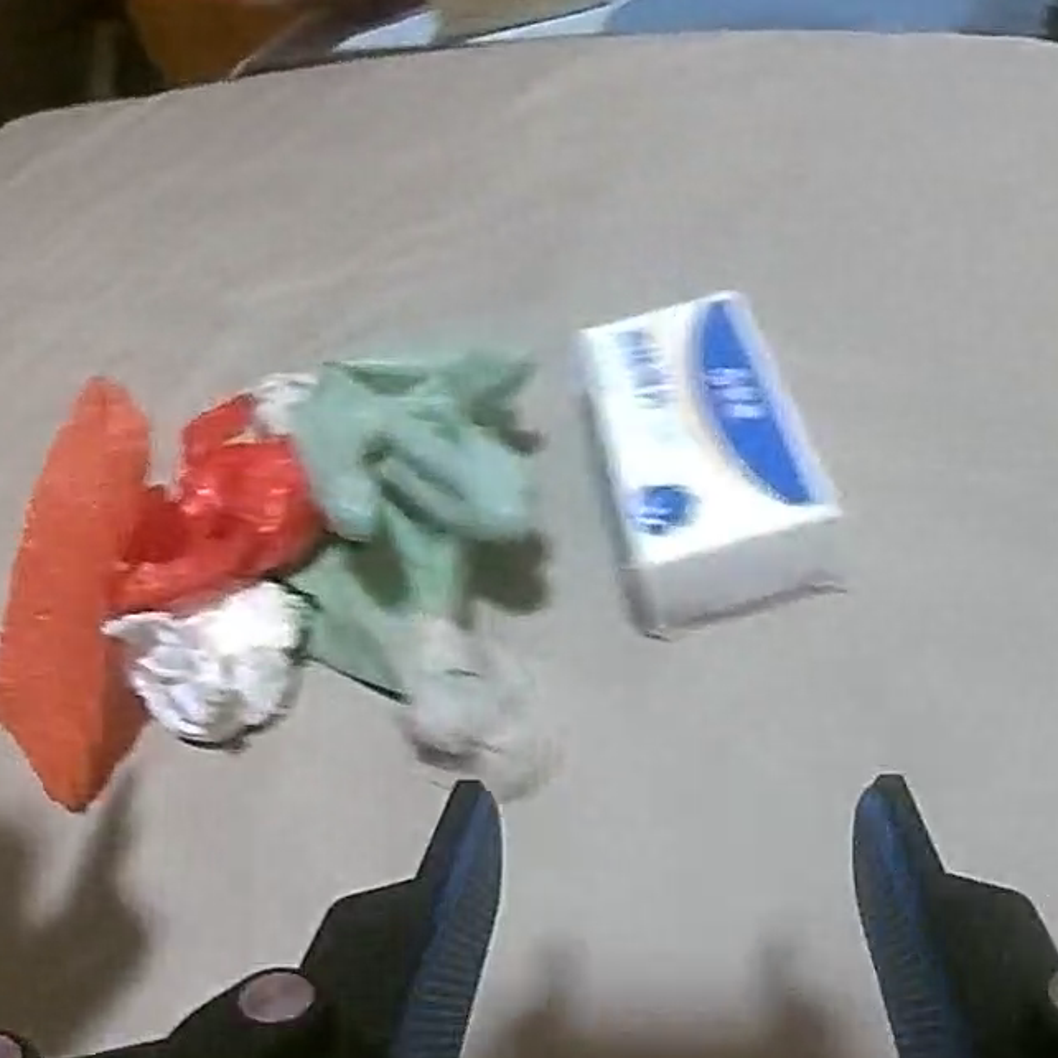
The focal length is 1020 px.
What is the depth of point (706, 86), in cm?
48.5
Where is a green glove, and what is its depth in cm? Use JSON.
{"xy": [412, 457], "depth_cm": 27.9}
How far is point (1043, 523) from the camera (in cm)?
27.9
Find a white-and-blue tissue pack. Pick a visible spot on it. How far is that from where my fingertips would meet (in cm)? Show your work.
Where the fingertips would meet: pixel (686, 823), depth ≈ 12.9 cm
White-and-blue tissue pack: pixel (711, 449), depth ≈ 28.0 cm
Forward = object depth - fingertip depth = 28.0 - 12.9 = 15.1 cm
Right of the fingertips ≈ 0.8 cm
Down from the fingertips ≈ -6.3 cm
Straight-line distance = sqrt(forward^2 + right^2 + down^2) = sqrt(15.1^2 + 0.8^2 + (-6.3)^2) = 16.4 cm
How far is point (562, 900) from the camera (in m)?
0.239
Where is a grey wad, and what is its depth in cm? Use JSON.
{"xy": [488, 716], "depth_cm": 25.4}
